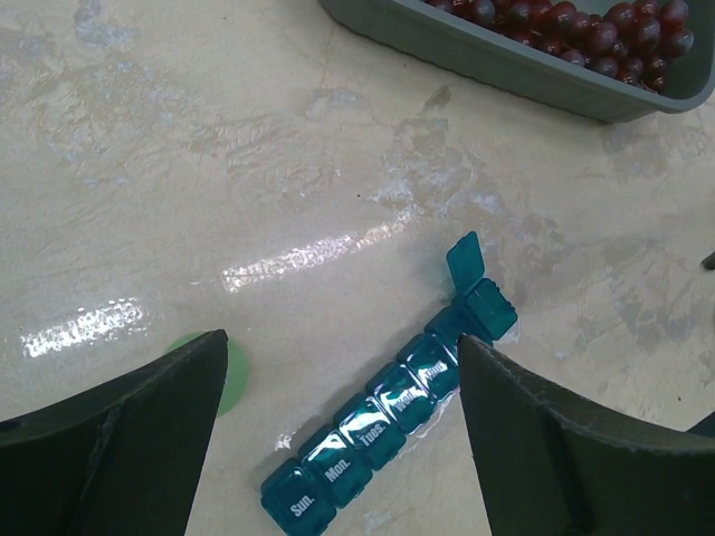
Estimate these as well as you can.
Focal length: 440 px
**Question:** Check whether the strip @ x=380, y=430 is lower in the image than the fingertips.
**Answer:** yes

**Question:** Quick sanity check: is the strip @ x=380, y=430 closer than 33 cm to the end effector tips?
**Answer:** yes

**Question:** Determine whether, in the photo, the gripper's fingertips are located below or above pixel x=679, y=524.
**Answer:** above

